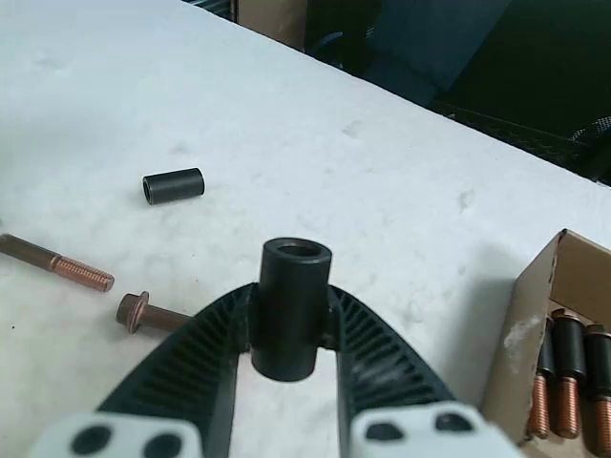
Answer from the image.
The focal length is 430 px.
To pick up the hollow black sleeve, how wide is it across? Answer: 2.1 centimetres
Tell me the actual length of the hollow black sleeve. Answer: 4.2 centimetres
